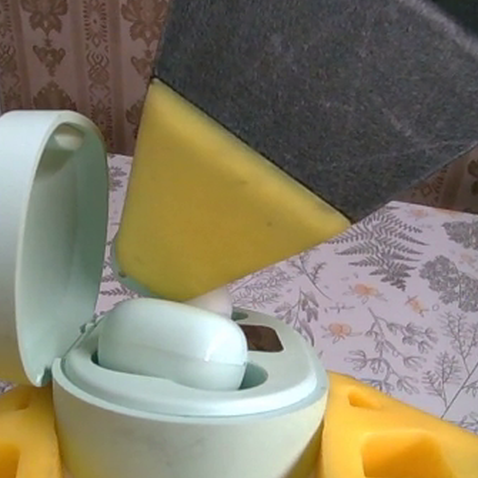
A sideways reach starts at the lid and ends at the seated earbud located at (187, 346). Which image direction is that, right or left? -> Right
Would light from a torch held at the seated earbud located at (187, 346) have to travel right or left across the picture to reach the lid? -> Left
